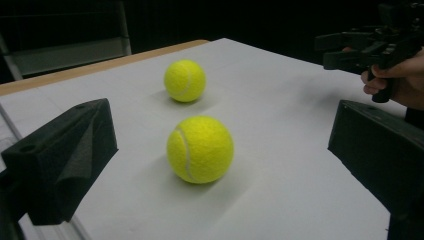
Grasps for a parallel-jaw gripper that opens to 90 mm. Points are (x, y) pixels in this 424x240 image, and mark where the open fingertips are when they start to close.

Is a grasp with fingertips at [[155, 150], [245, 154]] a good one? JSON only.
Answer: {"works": true}

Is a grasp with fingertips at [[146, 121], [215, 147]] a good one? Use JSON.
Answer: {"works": false, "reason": "finger_hits_object"}

